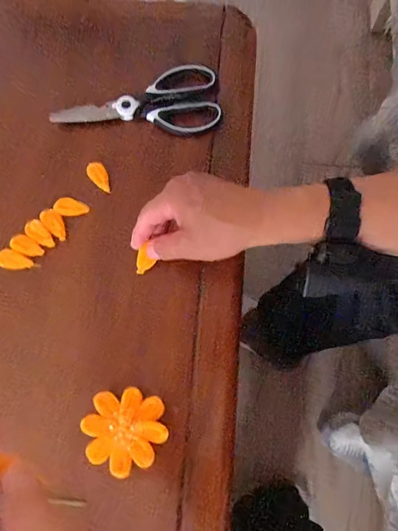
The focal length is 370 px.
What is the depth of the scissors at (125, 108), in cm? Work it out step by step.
Edge pixels: (50, 114), (222, 114)
Real size parallel to the image plane ~ 20.4 cm
Apparent size = 222 - 50 = 172 px
Depth = focal length * real size / apparent size = 370 * 20.4 / 172 = 43.9 cm
